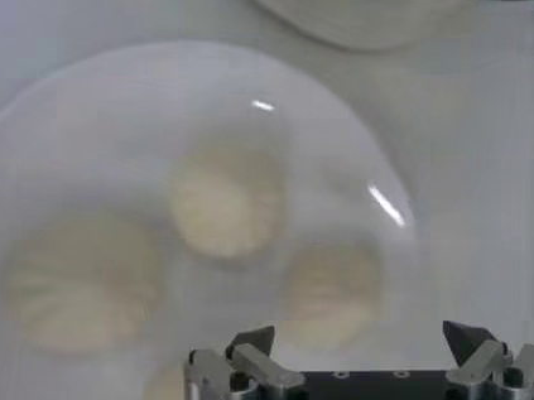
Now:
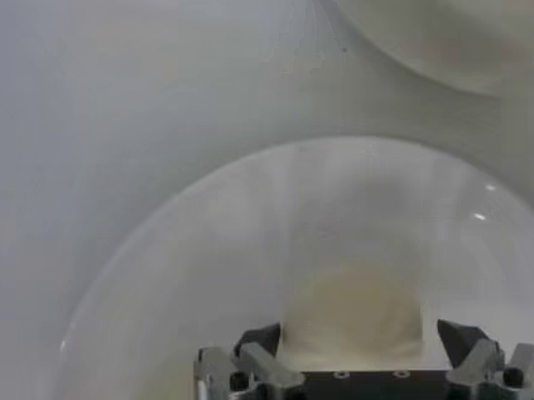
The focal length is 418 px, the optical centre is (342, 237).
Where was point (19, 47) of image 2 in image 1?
out of view
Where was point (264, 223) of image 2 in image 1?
[154, 106]
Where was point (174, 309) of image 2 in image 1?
[67, 168]
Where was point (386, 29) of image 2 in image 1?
out of view
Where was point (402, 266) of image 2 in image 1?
[268, 160]
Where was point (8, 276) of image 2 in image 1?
out of view
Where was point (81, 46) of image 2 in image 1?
out of view
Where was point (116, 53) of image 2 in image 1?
out of view
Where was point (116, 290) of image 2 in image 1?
[11, 139]
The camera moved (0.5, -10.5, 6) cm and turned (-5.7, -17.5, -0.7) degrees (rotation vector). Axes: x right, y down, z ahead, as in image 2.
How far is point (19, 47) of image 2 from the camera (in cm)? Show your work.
In image 1: out of view, so can't triangulate
Depth by eye ≈ 20.8 cm
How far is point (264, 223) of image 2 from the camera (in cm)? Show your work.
In image 1: (154, 106)
Lens distortion: small
Without the rotation = (154, 106) rotated by (5.7, 17.5, 0.7) degrees = (291, 70)
Shift in y = 70 - 223 = -153 px
Pixels from centre = 70 - 237 = -167 px
Depth = (focal length · move down - pixels from centre · move ahead) / shift = (418 · (-10.5) - (-167) · 6) / (-153) = (-4389 - (-1002)) / (-153) = -3387 / (-153) = 22.1 cm
